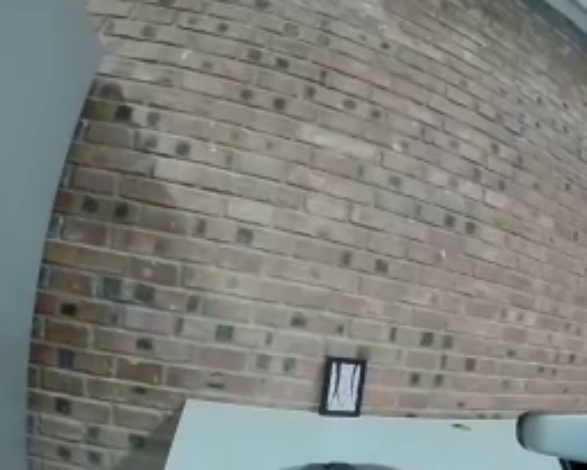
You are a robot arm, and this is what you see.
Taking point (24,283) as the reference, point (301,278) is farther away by twenty-six centimetres.
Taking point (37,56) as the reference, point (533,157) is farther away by sixty centimetres.
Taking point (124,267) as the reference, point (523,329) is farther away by twenty-three centimetres.
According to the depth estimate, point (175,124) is eighty-three centimetres from the camera.
